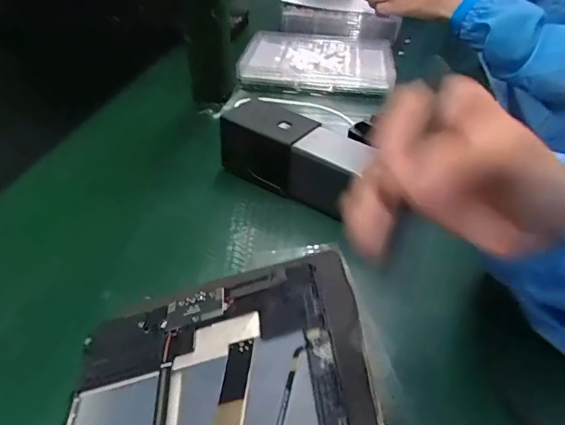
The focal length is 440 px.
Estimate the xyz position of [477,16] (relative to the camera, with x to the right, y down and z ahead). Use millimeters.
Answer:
(278, -279, 630)

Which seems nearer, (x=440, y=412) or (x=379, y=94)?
(x=440, y=412)

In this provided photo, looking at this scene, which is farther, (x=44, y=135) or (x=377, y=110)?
(x=44, y=135)

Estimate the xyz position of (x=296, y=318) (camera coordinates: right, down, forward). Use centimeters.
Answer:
(0.7, 5.7, 23.8)

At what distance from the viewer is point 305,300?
0.804 feet

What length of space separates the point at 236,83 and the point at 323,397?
0.479 metres

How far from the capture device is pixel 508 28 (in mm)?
616

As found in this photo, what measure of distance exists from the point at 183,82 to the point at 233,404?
429mm

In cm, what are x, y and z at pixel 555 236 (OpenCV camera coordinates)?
(12.5, 1.1, 20.3)

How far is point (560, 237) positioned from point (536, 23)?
1.801 feet

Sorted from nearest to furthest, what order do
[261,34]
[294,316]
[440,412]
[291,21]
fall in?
[294,316] → [440,412] → [261,34] → [291,21]

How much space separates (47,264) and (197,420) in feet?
0.666

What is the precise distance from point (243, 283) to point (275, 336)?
4.8 cm

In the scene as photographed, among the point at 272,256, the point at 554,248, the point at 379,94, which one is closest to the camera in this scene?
the point at 554,248

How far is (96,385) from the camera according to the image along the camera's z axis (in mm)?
249

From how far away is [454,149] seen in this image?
173mm

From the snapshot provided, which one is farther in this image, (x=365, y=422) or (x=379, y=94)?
(x=379, y=94)

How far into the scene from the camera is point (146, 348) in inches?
10.09

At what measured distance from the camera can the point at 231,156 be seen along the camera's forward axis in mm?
434

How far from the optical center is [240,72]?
595 millimetres

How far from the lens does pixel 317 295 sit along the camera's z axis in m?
0.246

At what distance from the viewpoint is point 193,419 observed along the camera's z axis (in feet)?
0.711
